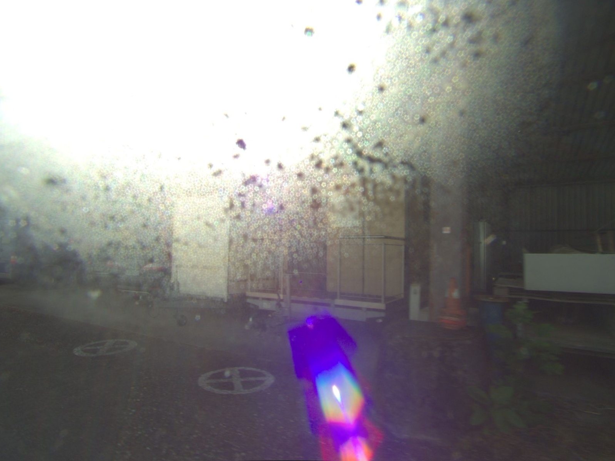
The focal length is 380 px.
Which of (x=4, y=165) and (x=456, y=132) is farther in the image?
(x=4, y=165)

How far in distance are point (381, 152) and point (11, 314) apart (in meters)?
7.90

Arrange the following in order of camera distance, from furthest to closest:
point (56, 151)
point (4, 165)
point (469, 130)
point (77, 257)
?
point (4, 165), point (56, 151), point (77, 257), point (469, 130)

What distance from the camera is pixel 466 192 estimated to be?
4039 mm

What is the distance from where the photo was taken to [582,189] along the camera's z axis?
50.4 feet

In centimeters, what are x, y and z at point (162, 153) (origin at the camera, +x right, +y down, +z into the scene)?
(-582, -298, 1483)

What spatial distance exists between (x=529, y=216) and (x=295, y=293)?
13.7 m

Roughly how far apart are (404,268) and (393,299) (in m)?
0.53

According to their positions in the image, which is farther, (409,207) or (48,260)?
(48,260)

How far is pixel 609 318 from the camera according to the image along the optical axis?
4582mm

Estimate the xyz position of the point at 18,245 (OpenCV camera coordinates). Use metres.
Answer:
(-8.89, 0.43, 11.08)

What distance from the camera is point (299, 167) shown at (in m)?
7.26

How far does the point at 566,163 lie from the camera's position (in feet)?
45.2

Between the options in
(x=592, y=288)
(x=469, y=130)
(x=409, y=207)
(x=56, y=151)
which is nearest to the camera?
(x=592, y=288)

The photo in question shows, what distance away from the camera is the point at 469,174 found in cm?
418

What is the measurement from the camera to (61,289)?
11734 millimetres

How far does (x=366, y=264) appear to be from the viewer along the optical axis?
6.48m

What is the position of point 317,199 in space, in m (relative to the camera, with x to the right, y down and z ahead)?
(0.18, -0.55, 7.01)

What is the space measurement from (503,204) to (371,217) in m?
12.5

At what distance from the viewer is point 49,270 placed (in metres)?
11.8

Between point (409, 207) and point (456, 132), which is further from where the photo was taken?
point (409, 207)

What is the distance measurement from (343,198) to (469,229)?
9.73 ft

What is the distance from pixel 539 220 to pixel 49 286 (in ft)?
60.6
